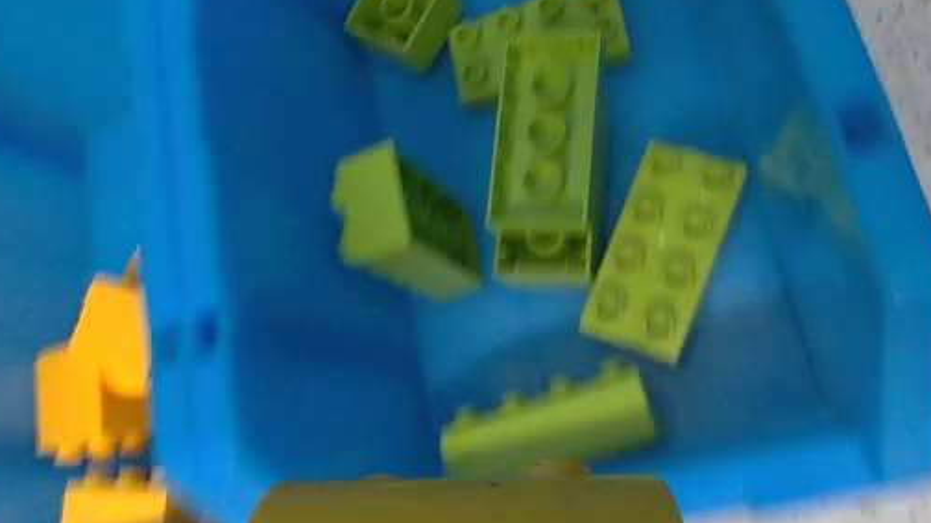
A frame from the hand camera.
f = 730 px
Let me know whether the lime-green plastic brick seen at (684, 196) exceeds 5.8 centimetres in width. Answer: no
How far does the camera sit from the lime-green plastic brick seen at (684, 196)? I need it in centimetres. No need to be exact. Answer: 22 centimetres
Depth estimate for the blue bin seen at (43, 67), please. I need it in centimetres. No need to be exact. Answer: 30 centimetres
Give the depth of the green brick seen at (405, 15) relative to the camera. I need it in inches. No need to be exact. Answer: 11 inches
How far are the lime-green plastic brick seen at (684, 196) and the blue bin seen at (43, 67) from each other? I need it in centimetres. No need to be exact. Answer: 26 centimetres
